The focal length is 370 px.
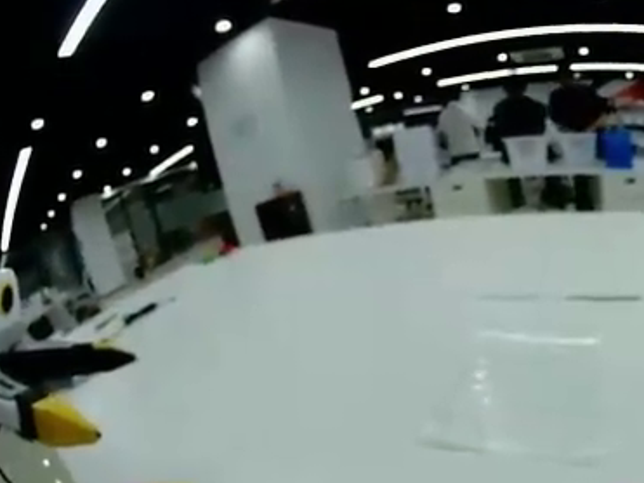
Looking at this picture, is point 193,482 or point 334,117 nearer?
point 193,482

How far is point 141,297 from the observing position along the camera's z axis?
1.417 metres

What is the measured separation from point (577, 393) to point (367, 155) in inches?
105.14

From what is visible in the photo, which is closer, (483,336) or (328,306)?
(483,336)

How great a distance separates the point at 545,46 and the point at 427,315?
6371 mm

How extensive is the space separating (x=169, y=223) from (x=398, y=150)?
4.308m

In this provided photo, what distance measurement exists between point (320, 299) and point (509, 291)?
15.01 inches

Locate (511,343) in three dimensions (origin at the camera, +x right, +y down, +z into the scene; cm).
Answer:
(23.8, 12.4, 40.6)

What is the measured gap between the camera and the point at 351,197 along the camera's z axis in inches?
122.49

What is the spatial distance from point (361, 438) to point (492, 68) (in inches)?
246.34

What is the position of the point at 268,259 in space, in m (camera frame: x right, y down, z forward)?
(-0.195, 0.062, 1.322)

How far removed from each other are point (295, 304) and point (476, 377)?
469 mm

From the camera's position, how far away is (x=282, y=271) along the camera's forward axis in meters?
1.092

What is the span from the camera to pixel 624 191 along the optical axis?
1742mm

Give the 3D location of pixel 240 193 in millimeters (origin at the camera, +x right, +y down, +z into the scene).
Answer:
(-729, -437, 3204)

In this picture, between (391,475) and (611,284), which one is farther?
(611,284)

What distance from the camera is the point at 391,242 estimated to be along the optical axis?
108.1 cm

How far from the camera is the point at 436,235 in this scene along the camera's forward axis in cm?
103.2

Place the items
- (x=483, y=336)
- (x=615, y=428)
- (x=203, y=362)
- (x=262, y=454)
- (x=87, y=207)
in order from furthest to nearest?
(x=87, y=207)
(x=203, y=362)
(x=483, y=336)
(x=262, y=454)
(x=615, y=428)

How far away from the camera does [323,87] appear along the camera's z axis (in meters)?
3.067

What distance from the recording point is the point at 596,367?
303mm

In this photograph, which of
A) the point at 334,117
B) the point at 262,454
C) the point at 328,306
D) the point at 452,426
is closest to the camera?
the point at 452,426

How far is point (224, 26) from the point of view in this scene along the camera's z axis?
3.103m
